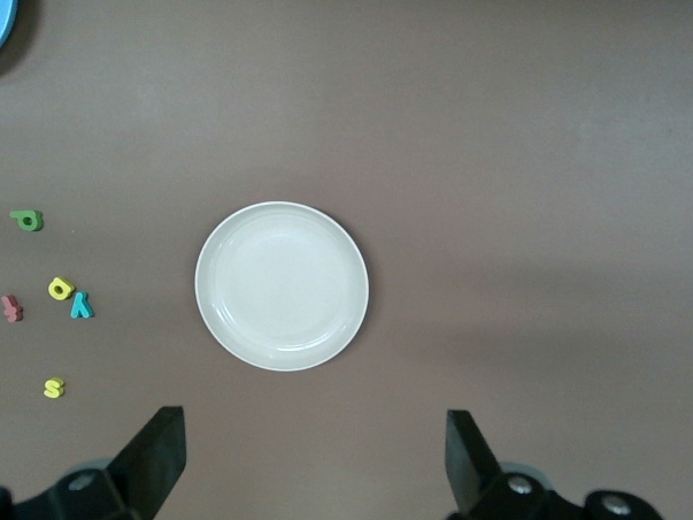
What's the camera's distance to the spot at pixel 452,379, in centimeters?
Estimated at 54.0 centimeters.
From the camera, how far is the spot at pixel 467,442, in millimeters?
It's about 124 millimeters away.
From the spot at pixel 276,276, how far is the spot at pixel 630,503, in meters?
roughly 0.454 meters
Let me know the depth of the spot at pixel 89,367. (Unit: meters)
About 0.569 meters.
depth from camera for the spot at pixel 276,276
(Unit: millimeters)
Approximately 523 millimeters.
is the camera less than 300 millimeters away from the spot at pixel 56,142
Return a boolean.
false
